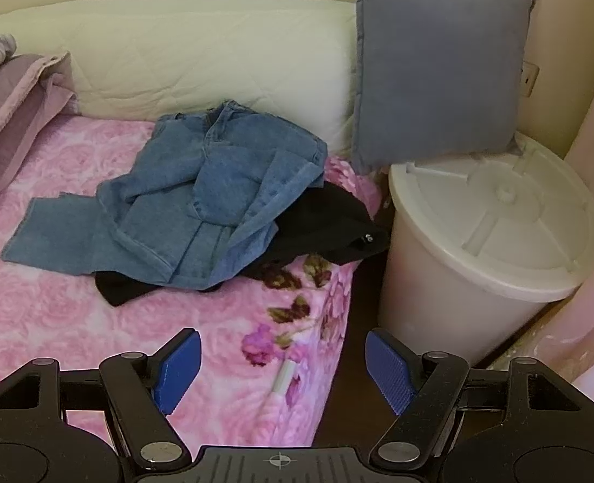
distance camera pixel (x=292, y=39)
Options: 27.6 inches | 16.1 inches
27.6 inches
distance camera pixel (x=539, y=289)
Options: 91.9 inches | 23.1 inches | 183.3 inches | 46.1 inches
23.1 inches
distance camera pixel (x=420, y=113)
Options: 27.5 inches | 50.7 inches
27.5 inches
